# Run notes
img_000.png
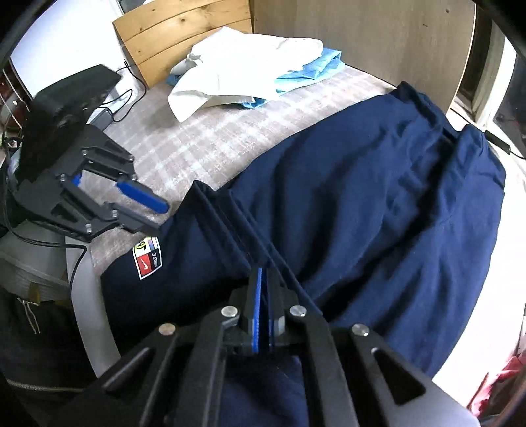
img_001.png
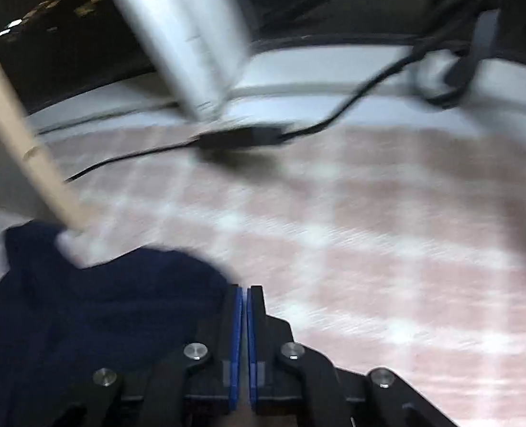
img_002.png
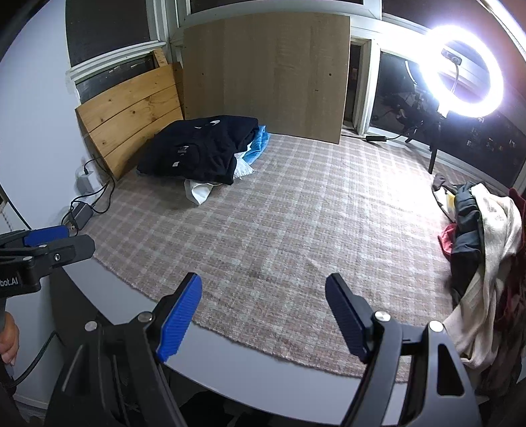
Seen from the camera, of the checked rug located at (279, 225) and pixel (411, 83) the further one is pixel (411, 83).
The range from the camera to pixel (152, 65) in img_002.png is 525 millimeters.
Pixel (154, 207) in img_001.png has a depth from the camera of 207 millimeters.
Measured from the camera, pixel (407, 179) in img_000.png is 161 millimeters away.
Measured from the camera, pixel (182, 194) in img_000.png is 222 millimeters away.
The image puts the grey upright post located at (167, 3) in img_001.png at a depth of 161 millimeters.
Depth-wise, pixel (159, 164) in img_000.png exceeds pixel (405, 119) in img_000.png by 61 millimeters.
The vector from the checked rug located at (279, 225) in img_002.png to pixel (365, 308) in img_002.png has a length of 283 millimeters.
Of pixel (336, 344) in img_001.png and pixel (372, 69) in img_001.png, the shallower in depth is pixel (336, 344) in img_001.png.
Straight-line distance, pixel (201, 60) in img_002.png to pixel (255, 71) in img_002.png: 210 millimeters.
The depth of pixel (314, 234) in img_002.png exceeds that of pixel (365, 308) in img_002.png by 265 millimeters.
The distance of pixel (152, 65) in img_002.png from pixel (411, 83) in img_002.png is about 919 millimeters.
